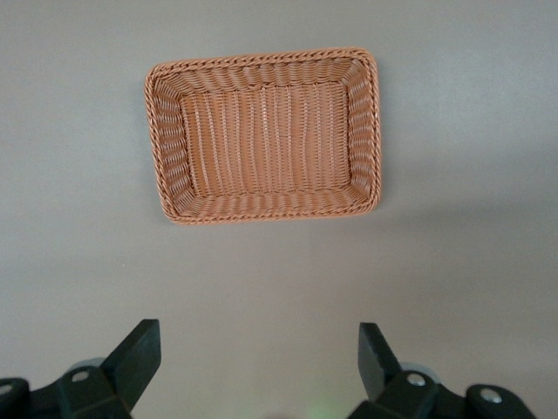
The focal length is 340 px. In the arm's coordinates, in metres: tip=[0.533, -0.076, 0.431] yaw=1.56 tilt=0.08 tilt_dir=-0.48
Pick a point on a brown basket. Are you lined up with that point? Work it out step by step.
Brown basket: at (261, 205)
Spot straight below the gripper: (284, 214)
Gap right in the picture ~ -0.037 m
Gap up in the picture ~ 0.012 m
Picture right, in the arm's axes = (cos(yaw), sin(yaw)) = (cos(1.56), sin(1.56)) = (0.011, 1.000)
Picture up, in the arm's axes = (-sin(yaw), cos(yaw)) = (-1.000, 0.011)
Move = gap right * picture right + gap up * picture up = -0.037 * (0.011, 1.000) + 0.012 * (-1.000, 0.011) = (-0.012, -0.037) m
Goal = tip + move = (0.533, -0.076) + (-0.012, -0.037) = (0.521, -0.113) m
Distance to move = sqrt((-0.012)**2 + (-0.037)**2) = 0.039 m
Lined up (within 0.02 m)? 0.039 >= 0.02, so no
